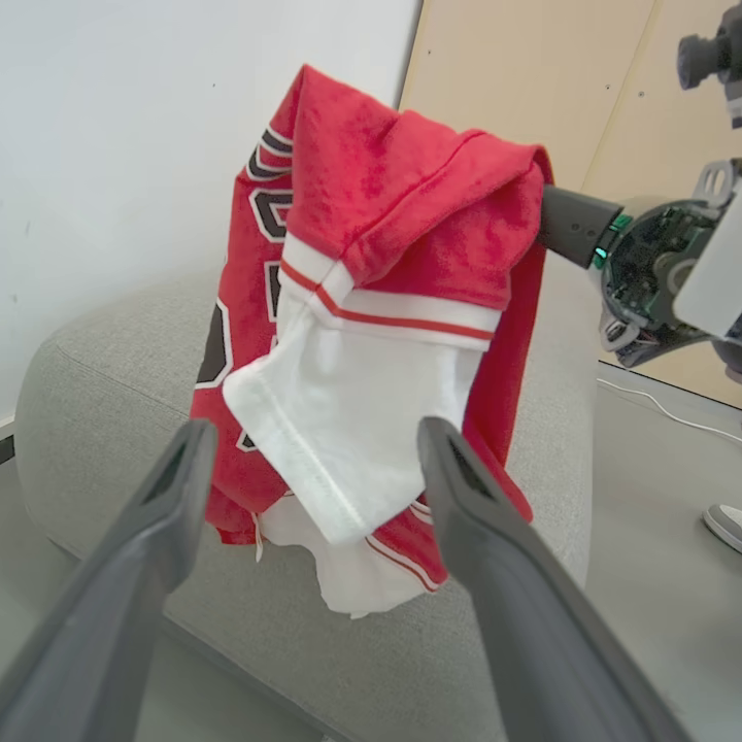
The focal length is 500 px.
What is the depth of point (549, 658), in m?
0.061
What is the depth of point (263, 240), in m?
0.215
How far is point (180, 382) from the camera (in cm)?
44.6
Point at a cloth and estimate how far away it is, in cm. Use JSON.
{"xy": [370, 331], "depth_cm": 19.5}
